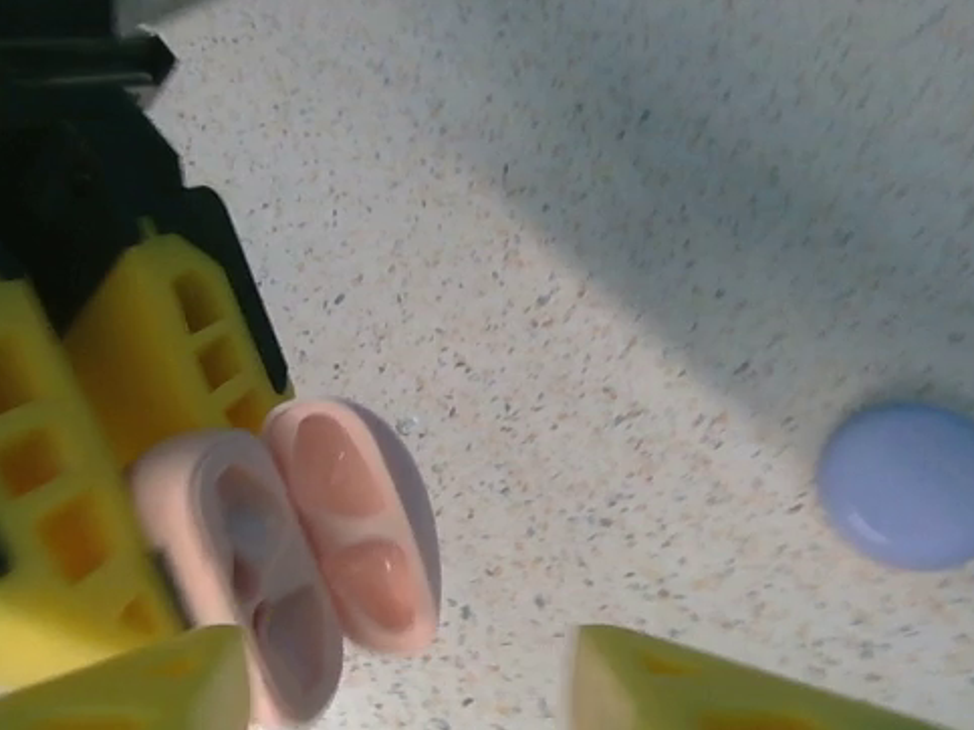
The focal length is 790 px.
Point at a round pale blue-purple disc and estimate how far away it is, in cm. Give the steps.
Pixel: (916, 484)
Edge pixels: (914, 402), (914, 569)
Apparent size = 569 - 402 = 167 px
Actual size ≈ 4.9 cm
Depth = focal length * actual size / apparent size = 790 * 4.9 / 167 = 23.2 cm
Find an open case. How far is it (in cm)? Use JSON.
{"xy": [295, 555], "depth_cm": 12.4}
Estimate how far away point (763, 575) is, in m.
0.248
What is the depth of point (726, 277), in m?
0.279
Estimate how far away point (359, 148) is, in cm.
35.1
